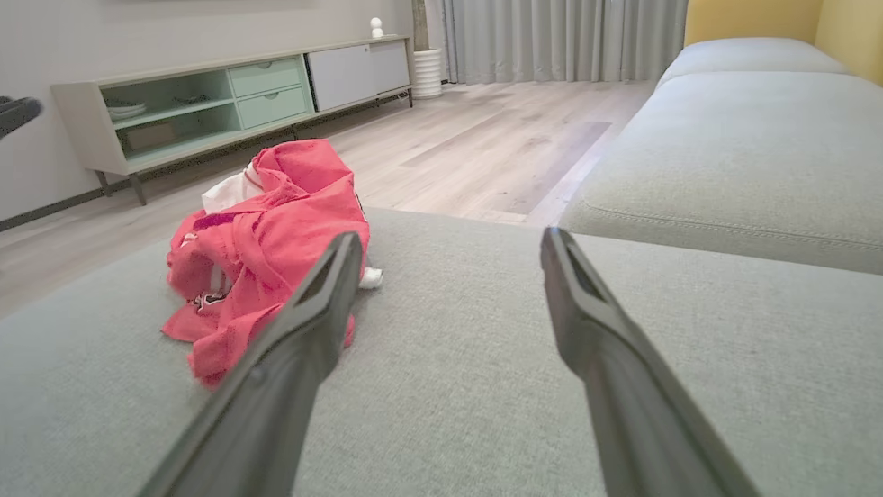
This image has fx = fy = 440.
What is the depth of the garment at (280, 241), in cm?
36.0
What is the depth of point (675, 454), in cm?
6.1
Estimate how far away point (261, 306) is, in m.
0.31
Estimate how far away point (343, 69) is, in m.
2.55
